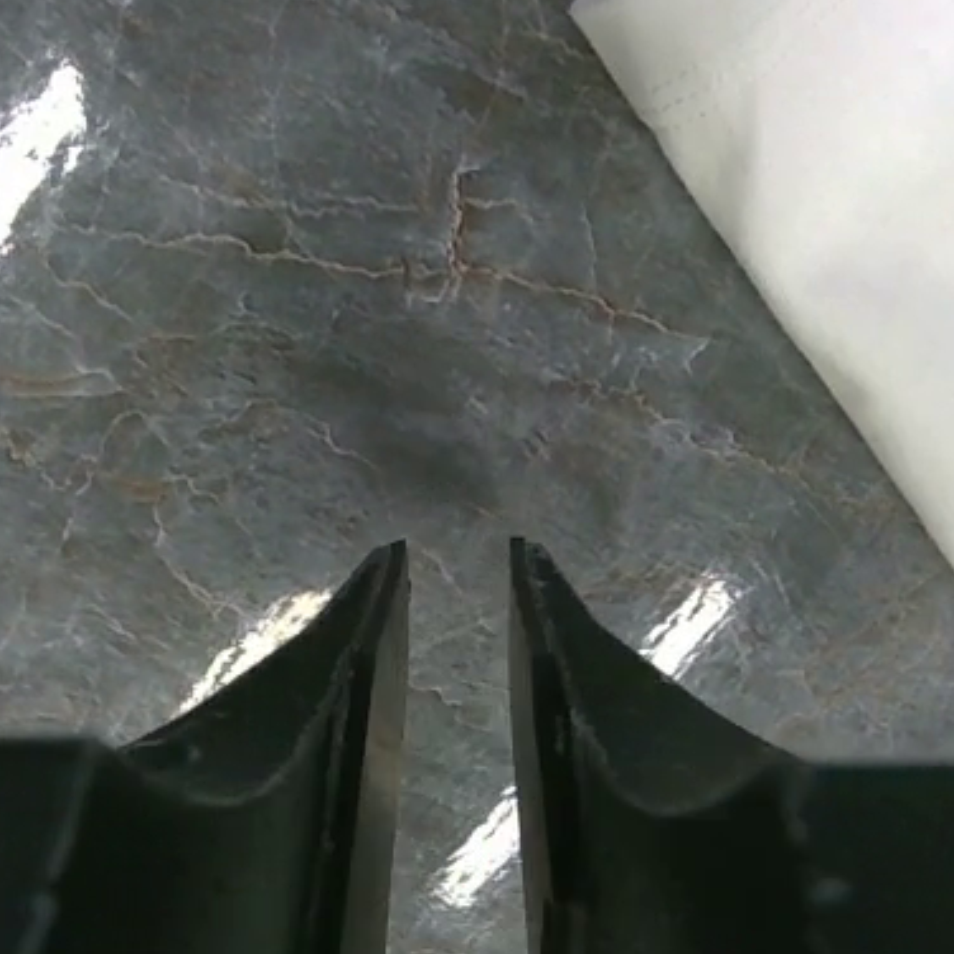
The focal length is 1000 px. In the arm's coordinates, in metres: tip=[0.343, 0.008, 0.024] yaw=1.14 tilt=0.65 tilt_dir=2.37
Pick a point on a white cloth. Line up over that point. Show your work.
White cloth: pixel (945, 72)
Spot straight below the gripper: (435, 538)
Error right in the image ≈ 0.083 m
Error up in the image ≈ 0.072 m
Image right, in the arm's axes = (cos(yaw), sin(yaw)) = (cos(1.14), sin(1.14)) = (0.418, 0.909)
Image up, in the arm's axes = (-sin(yaw), cos(yaw)) = (-0.909, 0.418)
Move = error right × image right + error up × image up = 0.083 × (0.418, 0.909) + 0.072 × (-0.909, 0.418) = (-0.031, 0.106) m
Target = tip + move = (0.343, 0.008) + (-0.031, 0.106) = (0.312, 0.114) m
Distance to move = √((-0.031)² + 0.106²) = 0.110 m
Lined up already (within 0.02 m)? 0.110 ≥ 0.02, so no
